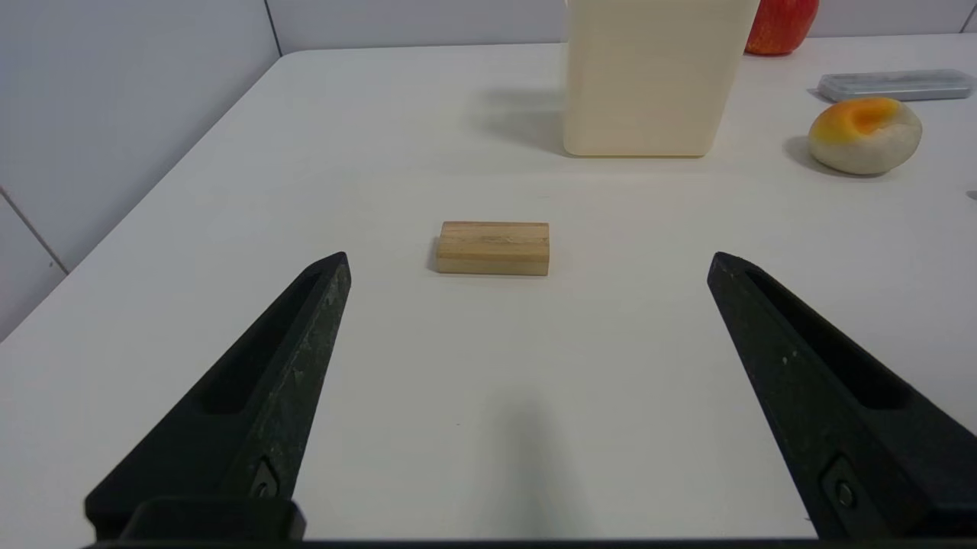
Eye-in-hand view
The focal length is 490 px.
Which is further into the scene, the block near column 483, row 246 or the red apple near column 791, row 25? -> the red apple
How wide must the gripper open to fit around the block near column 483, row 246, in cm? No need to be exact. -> 3 centimeters
